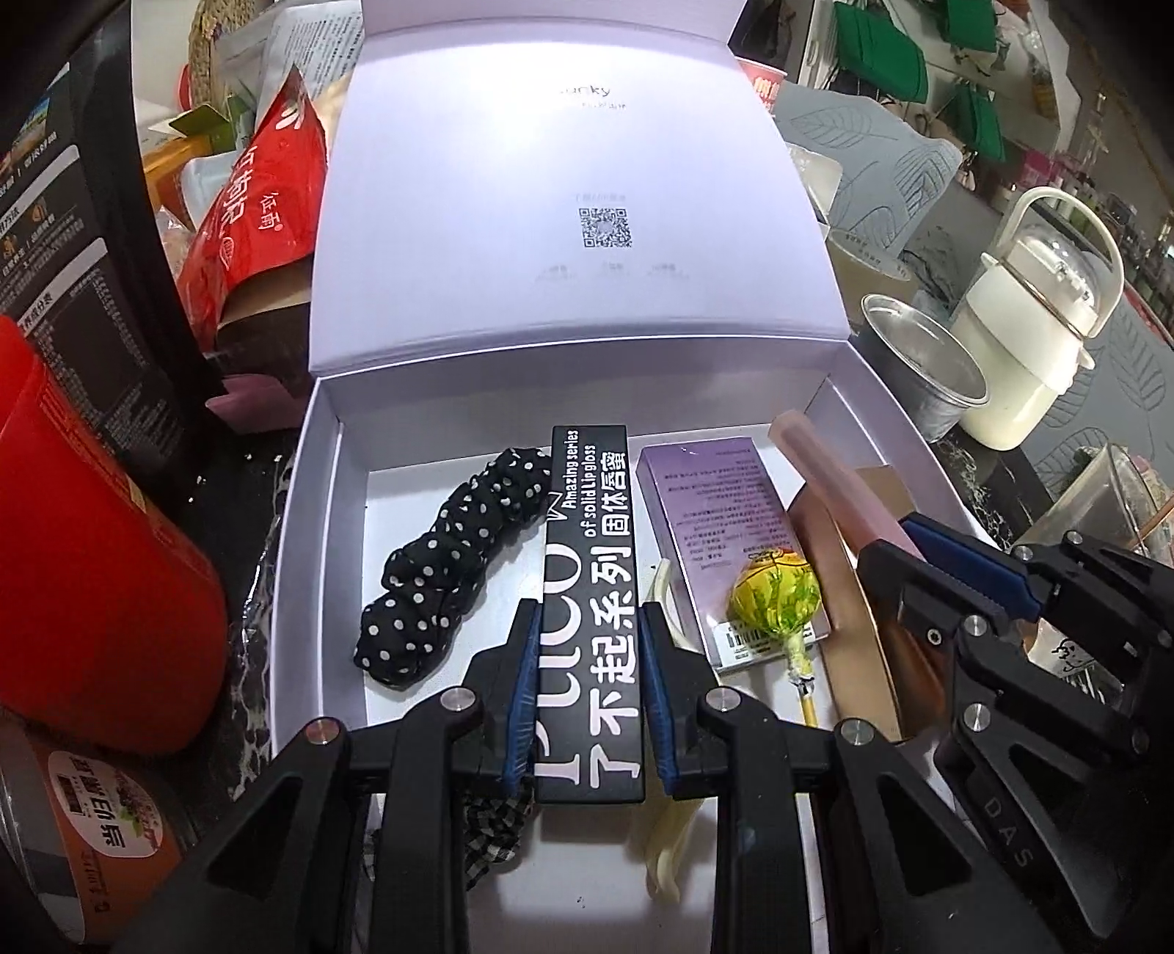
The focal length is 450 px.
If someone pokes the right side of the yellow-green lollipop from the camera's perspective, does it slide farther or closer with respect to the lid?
closer
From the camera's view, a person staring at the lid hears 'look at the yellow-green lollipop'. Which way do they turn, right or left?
right
